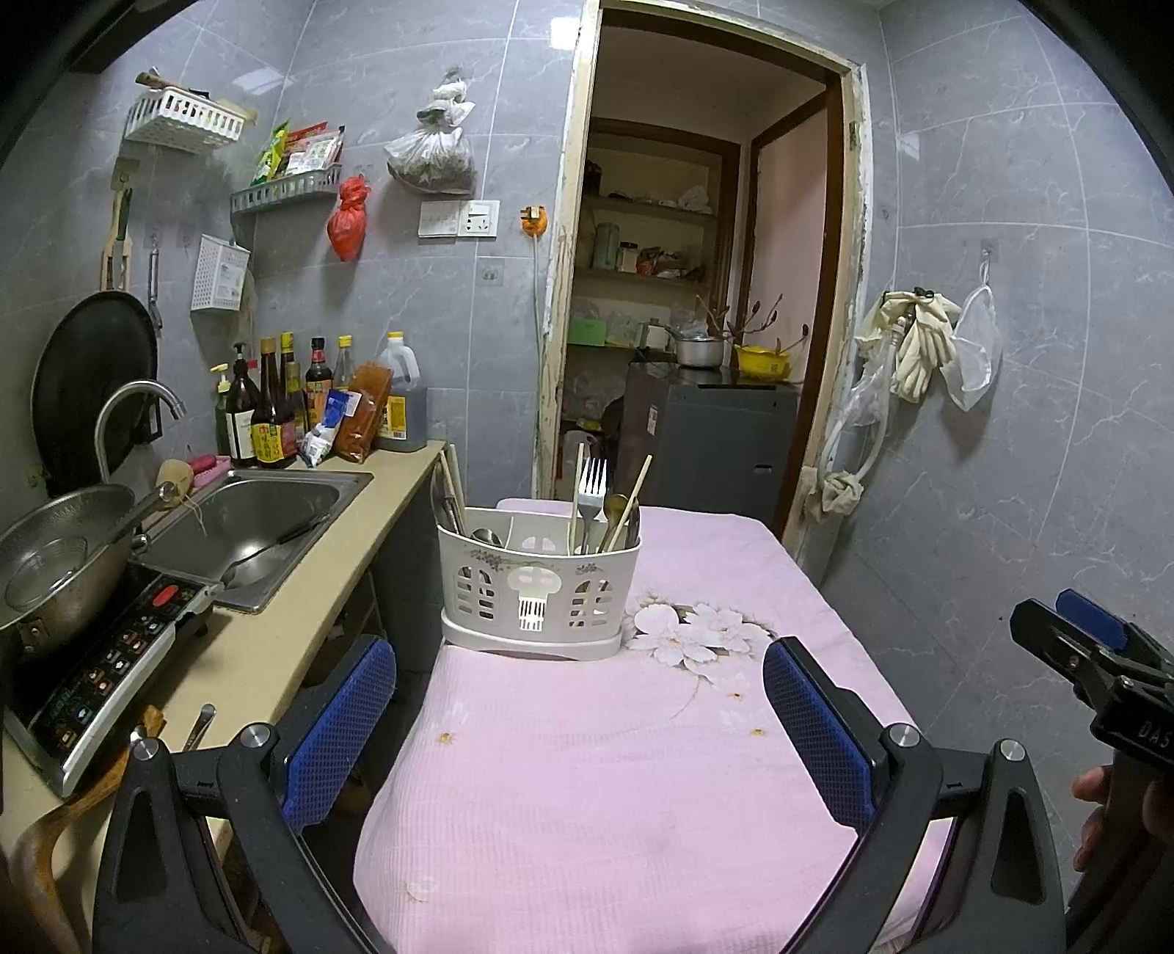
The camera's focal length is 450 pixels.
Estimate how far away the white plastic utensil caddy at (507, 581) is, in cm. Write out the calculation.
Real span ≈ 17.6 cm
Edge pixels: (442, 575), (627, 593)
Apparent span = √((627 − 442)² + (593 − 575)²) = 186 px
Depth = focal length × real span / apparent span = 450 × 17.6 / 186 = 42.6 cm
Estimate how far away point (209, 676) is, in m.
0.311
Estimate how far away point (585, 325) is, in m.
2.000
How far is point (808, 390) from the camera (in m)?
1.100
